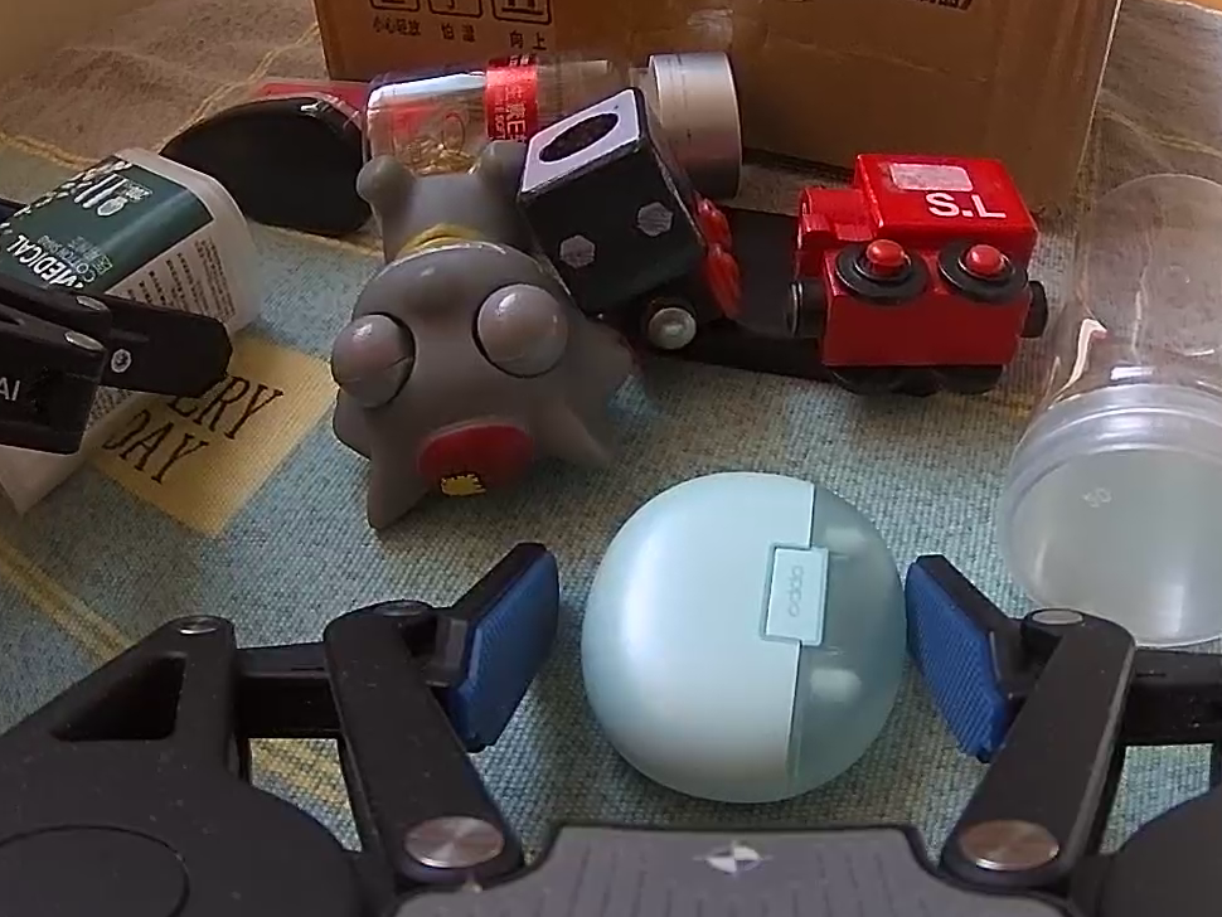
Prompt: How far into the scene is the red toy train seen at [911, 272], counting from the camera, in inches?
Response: 7.1 in

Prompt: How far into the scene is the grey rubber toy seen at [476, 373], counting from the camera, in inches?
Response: 6.4 in

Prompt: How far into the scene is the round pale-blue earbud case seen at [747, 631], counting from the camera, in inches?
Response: 4.9 in

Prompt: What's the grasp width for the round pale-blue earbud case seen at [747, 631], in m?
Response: 0.046 m

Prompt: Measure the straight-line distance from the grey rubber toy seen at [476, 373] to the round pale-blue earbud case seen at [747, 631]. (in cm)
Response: 7.0 cm

